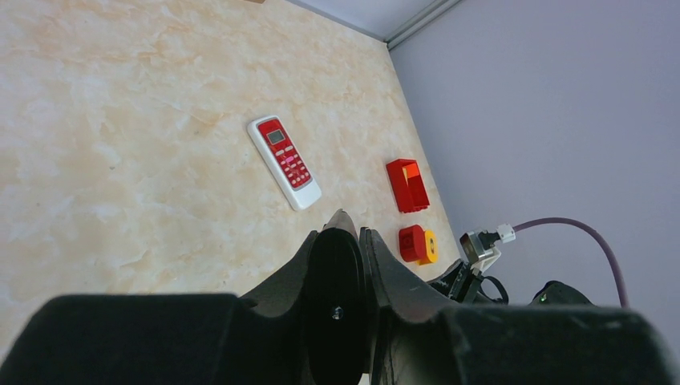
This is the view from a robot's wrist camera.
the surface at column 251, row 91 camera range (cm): 48.2
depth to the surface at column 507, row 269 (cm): 77.5
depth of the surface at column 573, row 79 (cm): 67.3
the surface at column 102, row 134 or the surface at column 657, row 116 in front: surface at column 102, row 134
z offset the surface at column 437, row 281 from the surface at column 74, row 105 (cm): 11.1
